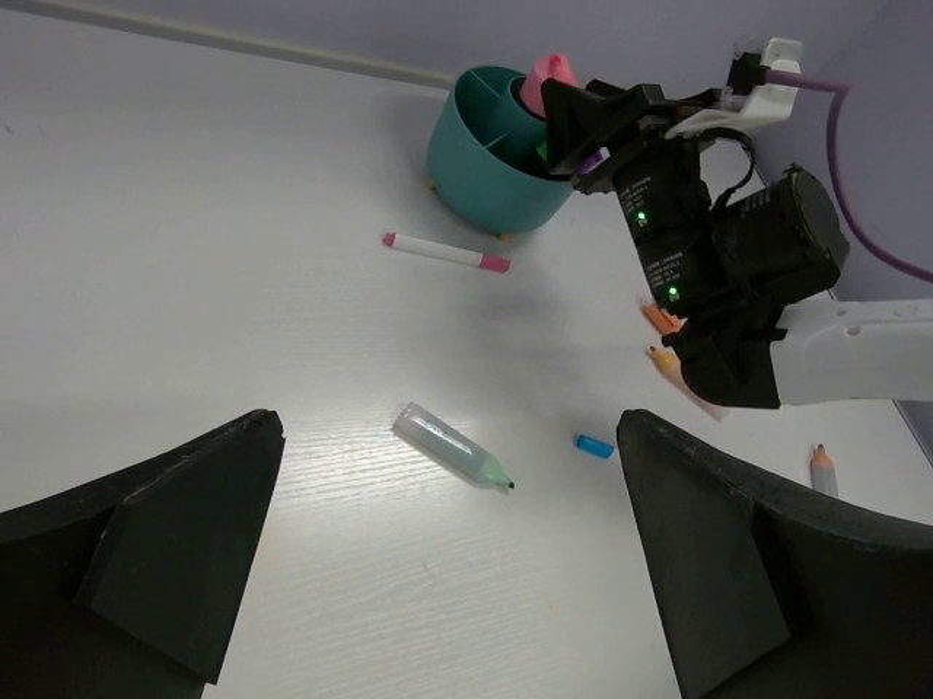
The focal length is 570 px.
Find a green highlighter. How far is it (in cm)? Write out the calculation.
Position in the image: (423, 428)
Opposite edges: (399, 414), (514, 486)
Apparent span = sqrt((514 - 399)^2 + (486 - 414)^2) = 136 px
Actual span: about 10.3 cm
Distance from the camera = focal length * actual span / apparent span = 570 * 10.3 / 136 = 43.2 cm
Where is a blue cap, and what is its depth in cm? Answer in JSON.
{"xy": [588, 444], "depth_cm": 48.0}
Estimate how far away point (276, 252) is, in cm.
45.4
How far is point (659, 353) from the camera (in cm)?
57.1
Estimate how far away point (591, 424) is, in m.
0.50
